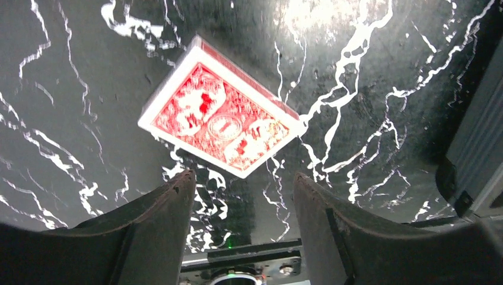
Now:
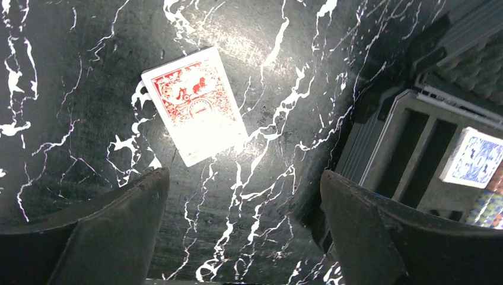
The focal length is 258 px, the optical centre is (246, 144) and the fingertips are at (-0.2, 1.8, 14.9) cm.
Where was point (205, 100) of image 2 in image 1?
[223, 115]
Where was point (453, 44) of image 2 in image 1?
out of view
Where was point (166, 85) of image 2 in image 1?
[169, 122]
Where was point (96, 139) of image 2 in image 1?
[150, 175]
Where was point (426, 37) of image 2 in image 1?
out of view
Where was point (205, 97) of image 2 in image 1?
[221, 112]
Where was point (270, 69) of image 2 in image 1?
[303, 15]
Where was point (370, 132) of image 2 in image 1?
out of view
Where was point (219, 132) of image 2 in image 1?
[261, 135]
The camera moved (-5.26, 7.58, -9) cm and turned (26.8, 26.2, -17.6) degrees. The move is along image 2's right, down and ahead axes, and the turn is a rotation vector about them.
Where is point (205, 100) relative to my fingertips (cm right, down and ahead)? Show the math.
Match in image 1: (223, 115)
Lens distortion: small
Corrected for the turn = (223, 115) rotated by (-26.8, -26.2, 17.6) degrees = (75, 217)
Disparity in x = 75 - 205 = -130 px
Pixels from centre = 75 - 246 = -171 px
Depth = (focal length · move right - pixels from centre · move ahead) / disparity = (258 · (-5.26) - (-171) · (-9)) / (-130) = (-1357.08 - 1539) / (-130) = -2896.08 / (-130) = 22.3 cm
Right of the camera = (x - centre x) · depth / focal length = (205 - 246) · 22.3 / 258 = -3.5 cm
Down from the camera = (y - centre y) · depth / focal length = (100 - 144) · 22.3 / 258 = -3.8 cm
Offset = (right, down, depth) - fingertips = (-3.5, -3.8, 22.3) - (-0.2, 1.8, 14.9) = (-3.3, -5.6, 7.4) cm
Between the fingers? no
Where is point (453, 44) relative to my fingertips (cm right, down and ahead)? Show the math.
Match in image 1: out of view, so can't triangulate
Estimated depth ≈ 20.8 cm
Right of the camera ≈ 17.0 cm
Down from the camera ≈ -8.3 cm
Offset = (right, down, depth) - fingertips = (17.0, -8.3, 20.8) - (-0.2, 1.8, 14.9) = (17.2, -10.1, 5.9) cm
Between the fingers? no
